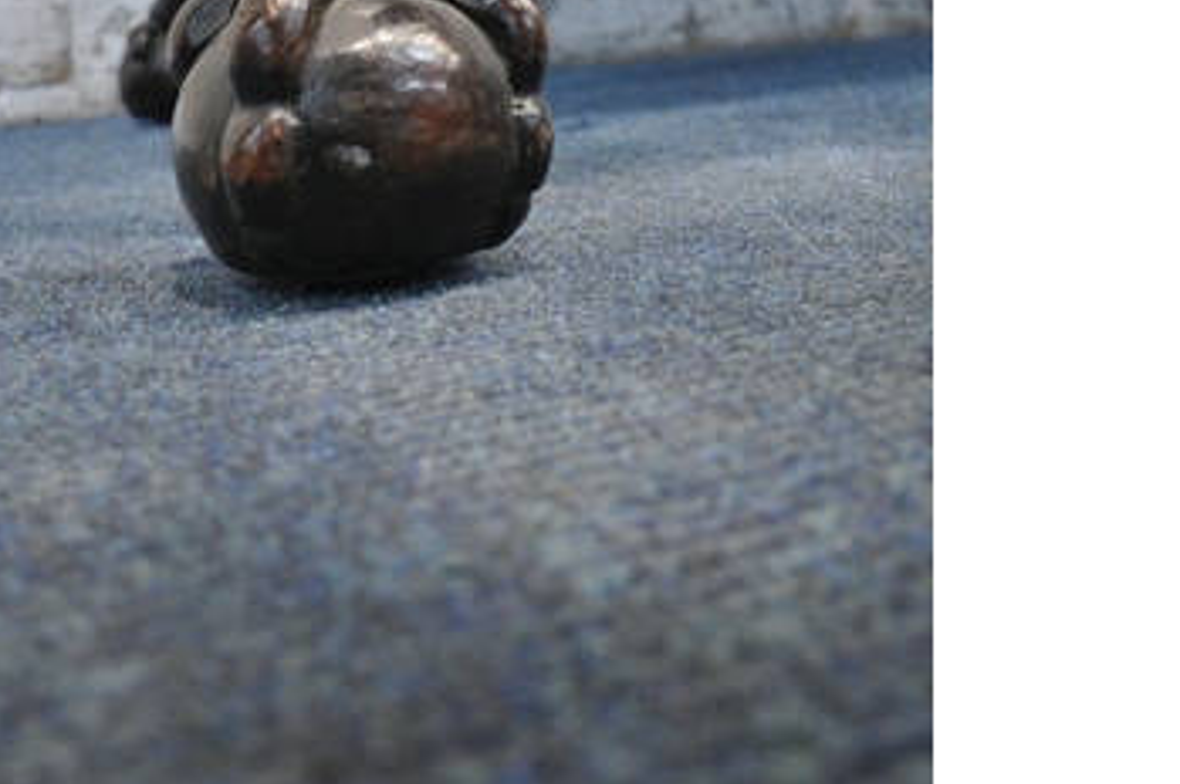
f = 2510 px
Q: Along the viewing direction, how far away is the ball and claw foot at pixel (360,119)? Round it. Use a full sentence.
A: The distance from the camera to the ball and claw foot at pixel (360,119) is 57 centimeters.
